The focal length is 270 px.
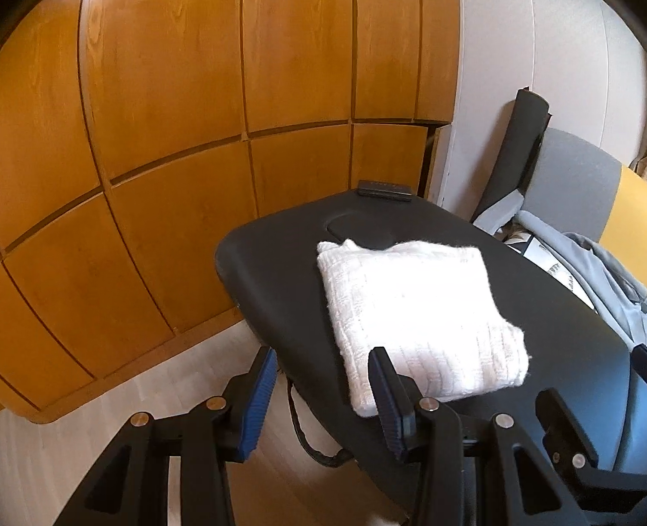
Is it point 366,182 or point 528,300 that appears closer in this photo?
point 528,300

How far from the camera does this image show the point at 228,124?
632mm

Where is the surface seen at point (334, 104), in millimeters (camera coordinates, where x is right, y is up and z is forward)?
(39, 546, 794)

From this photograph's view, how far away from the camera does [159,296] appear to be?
2.469 feet

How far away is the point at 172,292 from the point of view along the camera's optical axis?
0.782 metres

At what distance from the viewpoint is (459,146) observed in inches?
50.15

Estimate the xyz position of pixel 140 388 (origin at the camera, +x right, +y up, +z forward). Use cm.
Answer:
(-70.8, -46.8, 75.8)

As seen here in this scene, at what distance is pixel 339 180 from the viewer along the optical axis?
998 mm

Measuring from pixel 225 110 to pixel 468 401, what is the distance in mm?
817

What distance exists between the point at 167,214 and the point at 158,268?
17.7 centimetres

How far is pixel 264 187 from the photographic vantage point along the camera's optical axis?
2.670ft

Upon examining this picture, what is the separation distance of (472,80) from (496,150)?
0.413 meters

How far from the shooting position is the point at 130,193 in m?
0.546

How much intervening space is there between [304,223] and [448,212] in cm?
38.3

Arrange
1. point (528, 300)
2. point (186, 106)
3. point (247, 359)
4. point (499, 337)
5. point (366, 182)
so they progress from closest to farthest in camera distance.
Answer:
point (499, 337), point (528, 300), point (186, 106), point (366, 182), point (247, 359)

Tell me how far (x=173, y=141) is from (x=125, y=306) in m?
0.533

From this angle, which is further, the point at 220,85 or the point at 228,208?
the point at 228,208

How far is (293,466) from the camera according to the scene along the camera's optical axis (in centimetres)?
62.0

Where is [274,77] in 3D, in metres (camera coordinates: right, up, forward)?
(-0.139, 0.543, 0.625)

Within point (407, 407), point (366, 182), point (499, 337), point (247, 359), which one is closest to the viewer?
point (407, 407)

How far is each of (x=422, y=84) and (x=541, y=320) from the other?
3.636 ft

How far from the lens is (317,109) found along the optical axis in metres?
0.766

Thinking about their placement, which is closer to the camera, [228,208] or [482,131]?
[228,208]
